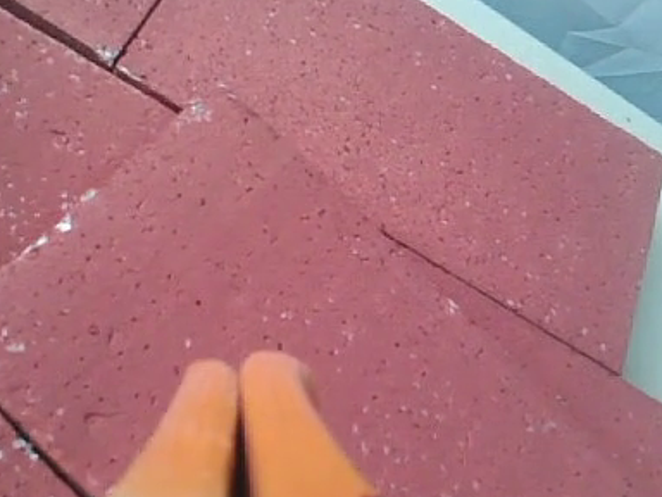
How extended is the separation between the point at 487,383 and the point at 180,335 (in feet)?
0.325

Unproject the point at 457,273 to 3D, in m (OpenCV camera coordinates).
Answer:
(0.050, 0.010, 0.347)

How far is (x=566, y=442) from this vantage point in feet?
0.913

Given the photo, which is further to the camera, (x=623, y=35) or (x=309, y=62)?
(x=623, y=35)

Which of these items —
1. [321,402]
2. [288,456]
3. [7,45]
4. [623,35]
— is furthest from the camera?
[623,35]

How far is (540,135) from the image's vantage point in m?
0.391

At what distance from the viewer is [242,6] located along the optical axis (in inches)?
13.68

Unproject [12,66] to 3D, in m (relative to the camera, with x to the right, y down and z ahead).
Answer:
(-0.115, -0.066, 0.297)

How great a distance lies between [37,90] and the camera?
0.977 feet

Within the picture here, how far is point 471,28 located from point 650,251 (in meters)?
0.150

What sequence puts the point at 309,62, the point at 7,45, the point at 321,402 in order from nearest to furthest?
the point at 321,402 < the point at 7,45 < the point at 309,62

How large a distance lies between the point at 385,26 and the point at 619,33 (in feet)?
0.651

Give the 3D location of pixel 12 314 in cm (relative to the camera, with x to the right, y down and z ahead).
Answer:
(-8.4, 1.8, 22.1)

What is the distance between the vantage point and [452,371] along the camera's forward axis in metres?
0.270

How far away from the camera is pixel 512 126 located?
15.19 inches

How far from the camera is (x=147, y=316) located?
0.772 ft

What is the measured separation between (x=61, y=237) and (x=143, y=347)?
0.128ft

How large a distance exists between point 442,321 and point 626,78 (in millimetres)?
322

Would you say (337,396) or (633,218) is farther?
(633,218)

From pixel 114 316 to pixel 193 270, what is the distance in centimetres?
2.7

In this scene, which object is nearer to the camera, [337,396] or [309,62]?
[337,396]

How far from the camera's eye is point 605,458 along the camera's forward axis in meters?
0.284

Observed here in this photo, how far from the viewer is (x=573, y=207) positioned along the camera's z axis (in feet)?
1.259
